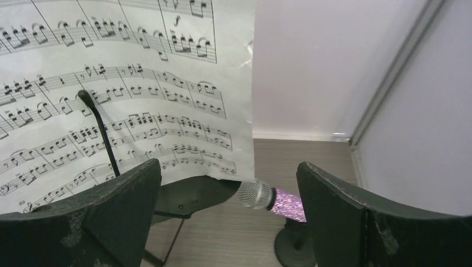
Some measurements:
> If the arm must grab whichever item is horizontally nearer the right edge of the image, which does it take, the page @ (156, 54) or the purple-glitter microphone @ (259, 197)?
The purple-glitter microphone.
> If a line-scan sensor read this frame column by column starting from the left edge, which would it capture first, the purple-glitter microphone @ (259, 197) or the page @ (156, 54)?
The page.
> If the page @ (156, 54) gets picked up only if it is not farther from the camera than the purple-glitter microphone @ (259, 197), does the page @ (156, 54) get picked up?
Yes.
> Tearing strips off a print of this image starting at its top, which of the page @ (156, 54) or the purple-glitter microphone @ (259, 197) is torn away first?
The page.
> Consider two claims. First: the page @ (156, 54) is farther from the lens than the purple-glitter microphone @ (259, 197). Second: the purple-glitter microphone @ (259, 197) is farther from the lens than the page @ (156, 54). Which one is correct, the second claim or the first claim?
The second claim.
